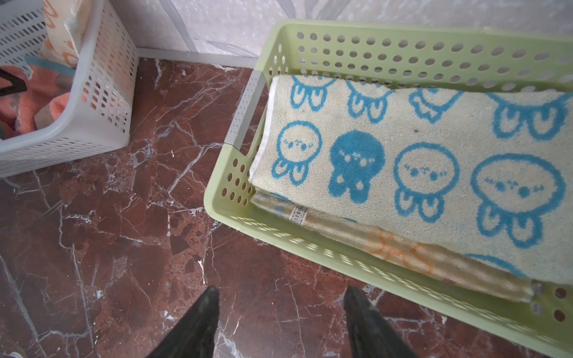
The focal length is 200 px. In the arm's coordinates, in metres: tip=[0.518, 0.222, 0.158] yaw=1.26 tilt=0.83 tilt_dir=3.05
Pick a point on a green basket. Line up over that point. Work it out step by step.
Green basket: at (403, 43)
Where the gripper would land: (306, 271)
Error right in the image ~ 0.112 m
Error up in the image ~ 0.198 m
Image right, in the arm's axes = (cos(yaw), sin(yaw)) = (cos(1.26), sin(1.26)) = (0.306, 0.952)
Image up, in the arm's axes = (-sin(yaw), cos(yaw)) = (-0.952, 0.306)
Move = error right * image right + error up * image up = 0.112 * (0.306, 0.952) + 0.198 * (-0.952, 0.306) = (-0.154, 0.167) m
Target = tip + move = (0.518, 0.222) + (-0.154, 0.167) = (0.364, 0.389) m
Distance to move = sqrt((-0.154)**2 + 0.167**2) = 0.227 m
Lined up already (within 0.02 m)? 0.227 >= 0.02, so no
